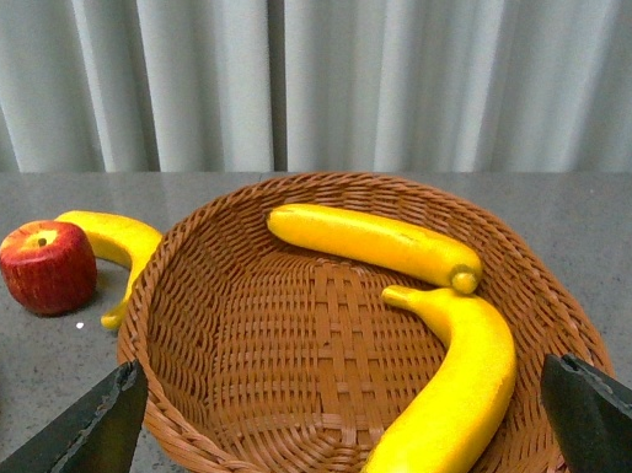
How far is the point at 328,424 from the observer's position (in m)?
0.271

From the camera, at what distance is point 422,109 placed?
656mm

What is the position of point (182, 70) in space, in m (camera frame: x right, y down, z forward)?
(-0.168, -0.208, 0.616)

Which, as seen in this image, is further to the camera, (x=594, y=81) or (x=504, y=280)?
(x=594, y=81)

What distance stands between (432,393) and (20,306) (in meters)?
0.328

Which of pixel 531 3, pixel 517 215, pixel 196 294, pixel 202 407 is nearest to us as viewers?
pixel 202 407

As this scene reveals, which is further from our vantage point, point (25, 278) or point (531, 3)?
point (531, 3)

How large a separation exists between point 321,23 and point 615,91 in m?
0.385

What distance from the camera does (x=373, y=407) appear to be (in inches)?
11.20

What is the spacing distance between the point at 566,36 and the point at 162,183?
0.525 m

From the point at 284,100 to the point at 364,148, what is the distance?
0.419 feet

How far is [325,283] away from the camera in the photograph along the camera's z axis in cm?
39.5

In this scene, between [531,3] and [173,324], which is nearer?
[173,324]

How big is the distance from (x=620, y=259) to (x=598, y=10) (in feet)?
1.020

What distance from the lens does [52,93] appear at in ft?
2.055

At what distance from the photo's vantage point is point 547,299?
0.968ft

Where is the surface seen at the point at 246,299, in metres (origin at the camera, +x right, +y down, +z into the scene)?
(-0.053, 0.048, 0.371)

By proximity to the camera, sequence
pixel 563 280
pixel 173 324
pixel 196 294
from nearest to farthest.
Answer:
pixel 173 324 < pixel 196 294 < pixel 563 280

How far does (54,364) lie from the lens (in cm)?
32.4

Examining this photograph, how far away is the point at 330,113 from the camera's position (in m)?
0.655

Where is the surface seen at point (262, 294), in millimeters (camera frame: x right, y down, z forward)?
(-42, 45, 379)

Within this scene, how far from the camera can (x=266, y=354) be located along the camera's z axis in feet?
1.044
